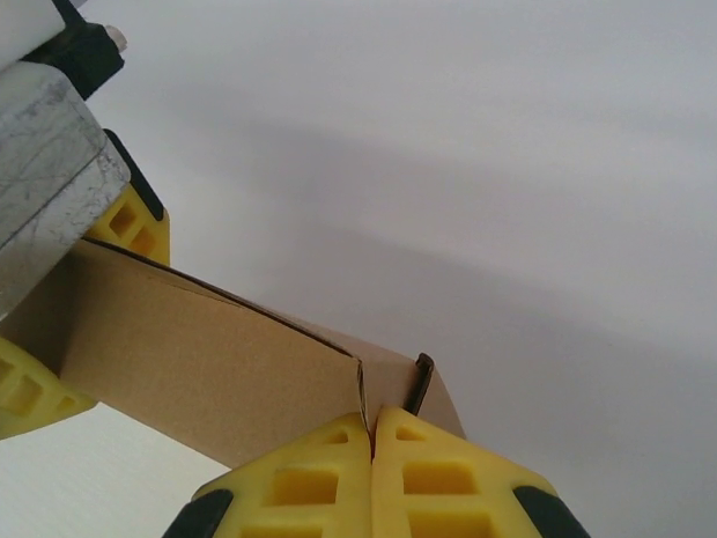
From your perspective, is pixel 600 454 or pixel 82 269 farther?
pixel 600 454

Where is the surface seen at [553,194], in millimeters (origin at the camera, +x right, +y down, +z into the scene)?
(110, -42, 252)

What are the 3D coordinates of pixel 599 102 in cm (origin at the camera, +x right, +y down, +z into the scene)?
(15.2, -10.5, 27.9)

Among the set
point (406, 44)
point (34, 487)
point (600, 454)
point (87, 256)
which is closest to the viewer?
point (87, 256)

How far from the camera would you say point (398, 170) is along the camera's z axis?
29.3 cm

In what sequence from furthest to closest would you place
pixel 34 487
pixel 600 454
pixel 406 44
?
pixel 406 44, pixel 34 487, pixel 600 454

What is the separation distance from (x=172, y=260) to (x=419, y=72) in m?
0.227

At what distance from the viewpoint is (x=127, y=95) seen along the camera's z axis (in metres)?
0.444

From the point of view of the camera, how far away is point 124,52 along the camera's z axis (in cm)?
50.1

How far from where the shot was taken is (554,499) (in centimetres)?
6.1

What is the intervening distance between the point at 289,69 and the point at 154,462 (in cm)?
32.0

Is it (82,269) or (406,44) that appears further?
(406,44)

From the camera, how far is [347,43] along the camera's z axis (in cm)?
39.1

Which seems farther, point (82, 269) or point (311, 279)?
point (311, 279)

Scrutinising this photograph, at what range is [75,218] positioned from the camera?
116 millimetres

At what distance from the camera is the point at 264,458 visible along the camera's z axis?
7.3 centimetres

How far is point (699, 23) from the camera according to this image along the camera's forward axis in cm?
29.3

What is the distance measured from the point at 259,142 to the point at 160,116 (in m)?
0.125

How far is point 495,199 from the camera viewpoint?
0.854 ft

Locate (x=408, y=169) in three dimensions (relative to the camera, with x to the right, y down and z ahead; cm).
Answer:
(3.2, -6.4, 29.1)

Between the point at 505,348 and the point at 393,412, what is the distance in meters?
0.136

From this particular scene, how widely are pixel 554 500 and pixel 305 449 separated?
39mm

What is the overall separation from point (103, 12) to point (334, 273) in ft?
1.857
